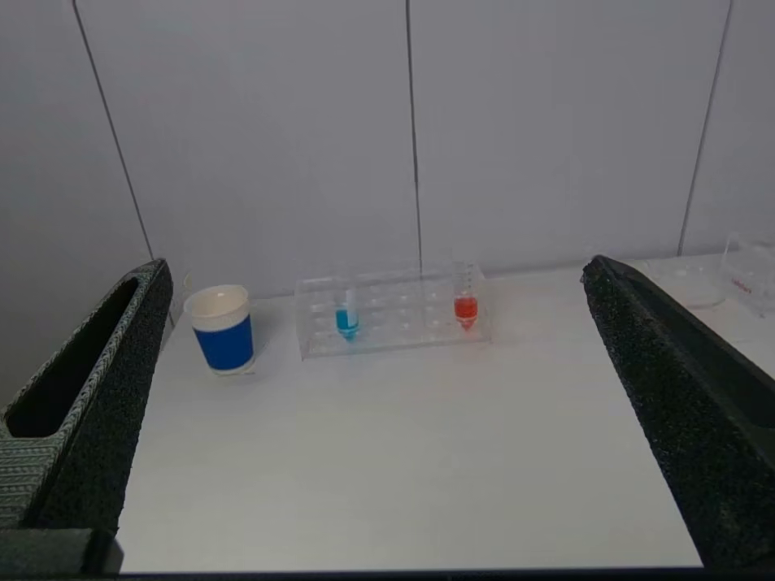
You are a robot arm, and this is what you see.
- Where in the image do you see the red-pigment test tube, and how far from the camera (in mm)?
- x=465, y=300, 636 millimetres
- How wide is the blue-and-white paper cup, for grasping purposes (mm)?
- 66 millimetres
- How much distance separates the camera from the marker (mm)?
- I can't see the marker here.
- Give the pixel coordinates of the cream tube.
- I can't answer that: there isn't a cream tube in the photo.
